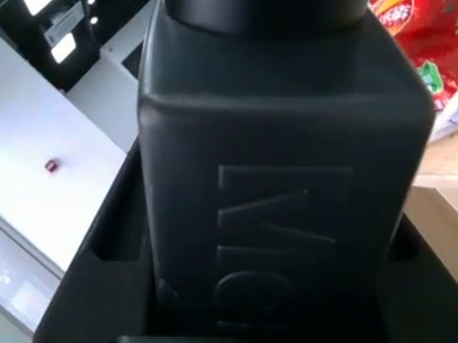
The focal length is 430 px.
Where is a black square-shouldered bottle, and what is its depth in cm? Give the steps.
Position in the image: (287, 109)
Edge pixels: (139, 122), (432, 122)
Apparent size = 432 − 139 = 293 px
Physical size ≈ 3.5 cm
Depth = focal length × physical size ÷ apparent size = 430 × 3.5 ÷ 293 = 5.1 cm
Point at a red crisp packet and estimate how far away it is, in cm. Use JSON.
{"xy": [424, 8], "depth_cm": 46.8}
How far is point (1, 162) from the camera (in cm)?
323.0
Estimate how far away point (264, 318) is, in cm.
7.3
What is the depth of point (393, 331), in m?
0.067
